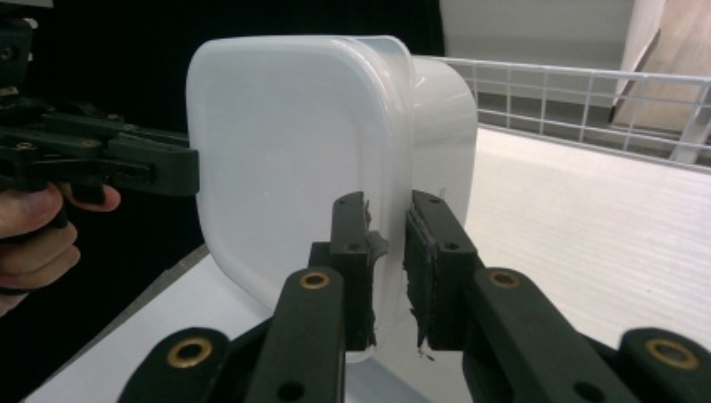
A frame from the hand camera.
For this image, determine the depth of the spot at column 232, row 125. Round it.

roughly 18 centimeters

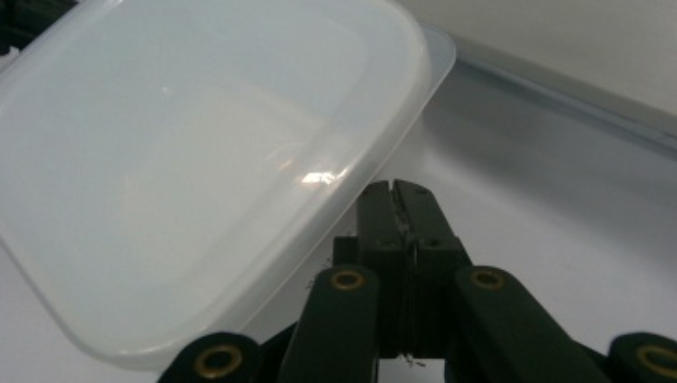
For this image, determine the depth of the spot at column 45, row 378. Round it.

roughly 16 centimeters

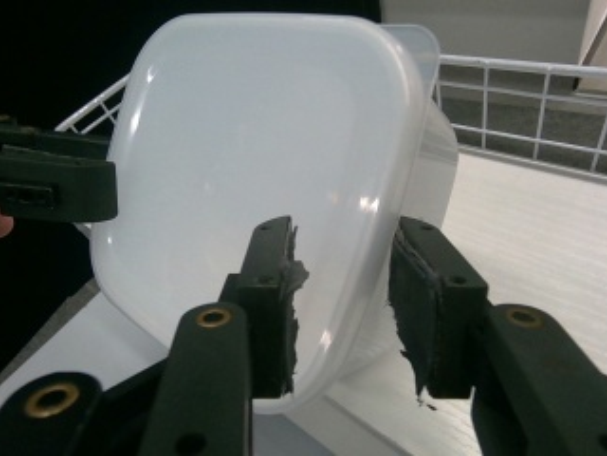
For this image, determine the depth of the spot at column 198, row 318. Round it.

roughly 7 centimeters

